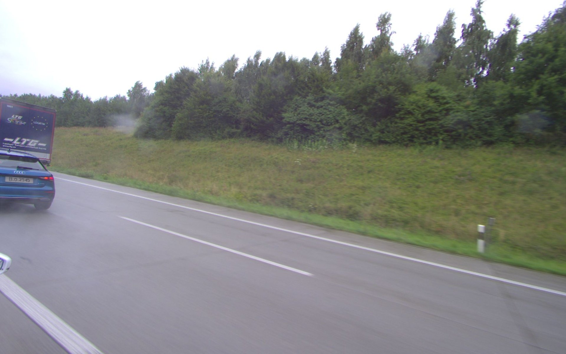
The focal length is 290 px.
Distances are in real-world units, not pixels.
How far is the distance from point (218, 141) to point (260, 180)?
13.6 metres

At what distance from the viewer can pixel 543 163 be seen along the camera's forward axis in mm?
17577

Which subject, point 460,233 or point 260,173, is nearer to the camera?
point 460,233

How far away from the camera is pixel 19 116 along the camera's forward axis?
15.7 m

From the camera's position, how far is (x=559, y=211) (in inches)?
532

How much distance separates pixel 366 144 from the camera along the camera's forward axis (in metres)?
24.5

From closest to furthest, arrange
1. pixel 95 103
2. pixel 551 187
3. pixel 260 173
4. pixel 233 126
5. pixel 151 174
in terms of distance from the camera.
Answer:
pixel 551 187
pixel 95 103
pixel 260 173
pixel 151 174
pixel 233 126

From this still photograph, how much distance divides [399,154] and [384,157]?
3.63 ft

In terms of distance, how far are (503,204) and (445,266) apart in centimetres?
986

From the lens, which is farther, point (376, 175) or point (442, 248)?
point (376, 175)

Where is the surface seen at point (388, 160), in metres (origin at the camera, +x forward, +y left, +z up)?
(21.19, -7.60, 1.75)

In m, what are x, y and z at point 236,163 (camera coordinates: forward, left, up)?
(25.54, 4.16, 1.83)

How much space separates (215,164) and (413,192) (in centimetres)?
1621

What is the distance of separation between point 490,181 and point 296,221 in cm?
1214

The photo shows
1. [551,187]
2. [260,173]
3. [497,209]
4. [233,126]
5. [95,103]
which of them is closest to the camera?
[497,209]

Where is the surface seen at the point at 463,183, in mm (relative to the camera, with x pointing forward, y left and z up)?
(16993, -10466, 83)

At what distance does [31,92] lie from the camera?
52.1 feet

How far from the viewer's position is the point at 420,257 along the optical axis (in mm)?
8111

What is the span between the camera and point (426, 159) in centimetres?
2030

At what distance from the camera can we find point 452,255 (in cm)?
928

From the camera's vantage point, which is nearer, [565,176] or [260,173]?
[565,176]

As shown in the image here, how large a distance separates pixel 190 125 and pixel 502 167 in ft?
100

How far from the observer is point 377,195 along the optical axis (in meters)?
16.5
